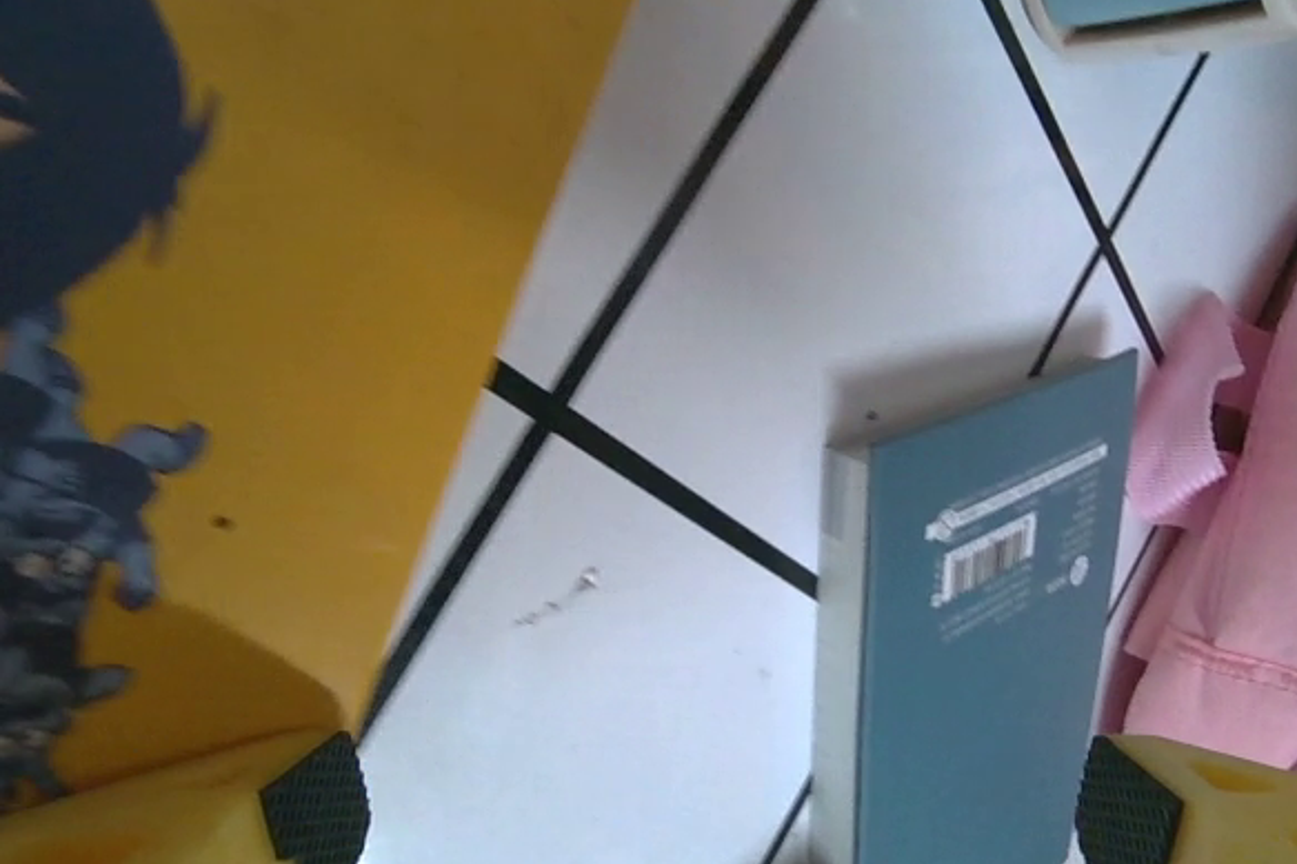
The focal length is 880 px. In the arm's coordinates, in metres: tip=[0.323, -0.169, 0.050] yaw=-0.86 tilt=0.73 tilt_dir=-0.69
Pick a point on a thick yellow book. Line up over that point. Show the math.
Thick yellow book: at (289, 138)
Spot straight below the gripper: (526, 627)
Gap right in the image ≈ -0.024 m
Gap up in the image ≈ 0.064 m
Image right, in the arm's axes = (cos(yaw), sin(yaw)) = (cos(-0.86), sin(-0.86)) = (0.652, -0.758)
Image up, in the arm's axes = (-sin(yaw), cos(yaw)) = (0.758, 0.652)
Move = gap right × image right + gap up × image up = -0.024 × (0.652, -0.758) + 0.064 × (0.758, 0.652) = (0.033, 0.060) m
New position = tip + move = (0.323, -0.169) + (0.033, 0.060) = (0.356, -0.109) m
Distance to move = √(0.033² + 0.060²) = 0.068 m
Already lined up (within 0.02 m)? 0.068 ≥ 0.02, so no
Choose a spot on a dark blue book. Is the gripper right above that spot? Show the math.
Dark blue book: at (973, 523)
Spot straight below the gripper: (526, 627)
Gap right in the image ≈ 0.086 m
Gap up in the image ≈ -0.004 m
Image right, in the arm's axes = (cos(yaw), sin(yaw)) = (cos(-0.86), sin(-0.86)) = (0.652, -0.758)
Image up, in the arm's axes = (-sin(yaw), cos(yaw)) = (0.758, 0.652)
Move = gap right × image right + gap up × image up = 0.086 × (0.652, -0.758) + (-0.004) × (0.758, 0.652) = (0.053, -0.068) m
New position = tip + move = (0.323, -0.169) + (0.053, -0.068) = (0.376, -0.237) m
Distance to move = √(0.053² + (-0.068)²) = 0.086 m
Lined up (within 0.02 m)? 0.086 ≥ 0.02, so no
